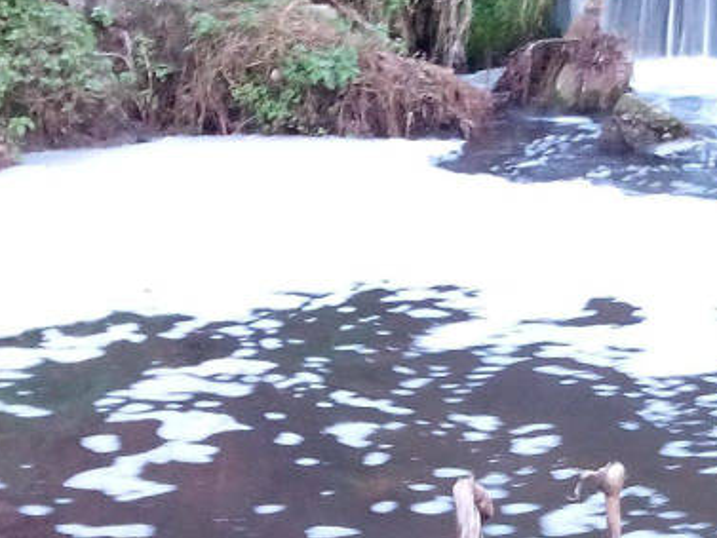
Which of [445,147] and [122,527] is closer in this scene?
[122,527]

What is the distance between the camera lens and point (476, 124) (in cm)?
1012

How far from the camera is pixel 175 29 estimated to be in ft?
32.2

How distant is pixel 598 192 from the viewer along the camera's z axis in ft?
27.0

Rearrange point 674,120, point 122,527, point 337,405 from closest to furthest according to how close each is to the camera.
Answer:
1. point 122,527
2. point 337,405
3. point 674,120

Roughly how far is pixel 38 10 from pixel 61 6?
211mm

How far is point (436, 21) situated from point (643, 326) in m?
6.45

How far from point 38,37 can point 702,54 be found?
19.2 ft

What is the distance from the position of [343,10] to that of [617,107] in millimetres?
1965

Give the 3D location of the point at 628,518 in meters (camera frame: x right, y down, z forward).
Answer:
(0.64, 0.59, 4.21)

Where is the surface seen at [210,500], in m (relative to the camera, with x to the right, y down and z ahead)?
(-0.35, 0.56, 4.38)

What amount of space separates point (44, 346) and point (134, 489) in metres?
1.36

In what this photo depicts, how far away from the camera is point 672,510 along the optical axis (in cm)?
422

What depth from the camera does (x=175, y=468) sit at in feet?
15.1

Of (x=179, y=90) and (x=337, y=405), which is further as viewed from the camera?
(x=179, y=90)

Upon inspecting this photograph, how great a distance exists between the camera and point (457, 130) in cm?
1009

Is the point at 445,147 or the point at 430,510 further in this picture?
the point at 445,147

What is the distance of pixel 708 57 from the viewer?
1319cm

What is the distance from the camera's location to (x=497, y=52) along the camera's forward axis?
1266cm

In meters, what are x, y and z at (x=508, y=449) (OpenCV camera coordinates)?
(0.39, 0.47, 4.70)

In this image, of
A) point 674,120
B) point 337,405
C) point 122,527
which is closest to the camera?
point 122,527

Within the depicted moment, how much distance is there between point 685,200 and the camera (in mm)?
7978

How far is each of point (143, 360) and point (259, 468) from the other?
1083mm
